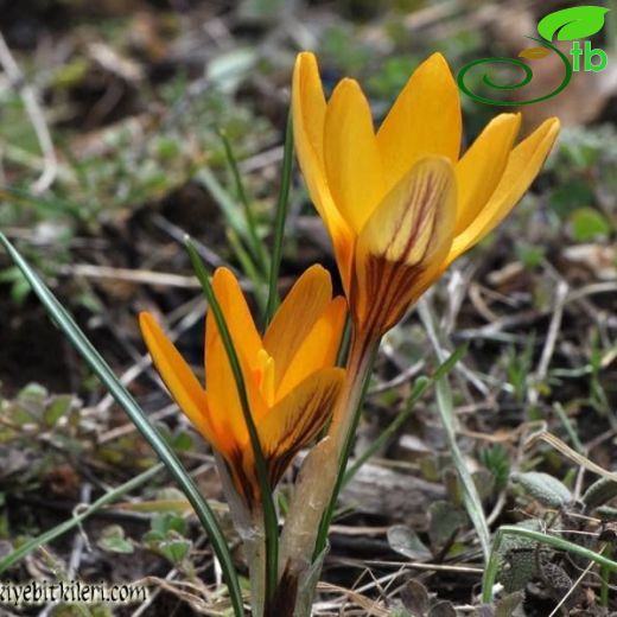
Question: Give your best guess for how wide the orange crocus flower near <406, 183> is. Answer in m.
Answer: Looks like 0.035 m.

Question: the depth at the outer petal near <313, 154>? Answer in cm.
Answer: The outer petal near <313, 154> sits about 21.6 cm away.

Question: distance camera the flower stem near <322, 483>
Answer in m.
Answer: Depth: 0.219 m.

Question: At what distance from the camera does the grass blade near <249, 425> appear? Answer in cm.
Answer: 20.8 cm or so.

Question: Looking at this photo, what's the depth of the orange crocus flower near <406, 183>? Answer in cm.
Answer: Approximately 20.3 cm.

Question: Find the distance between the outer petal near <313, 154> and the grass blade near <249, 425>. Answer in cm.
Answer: My estimate is 3.5 cm.

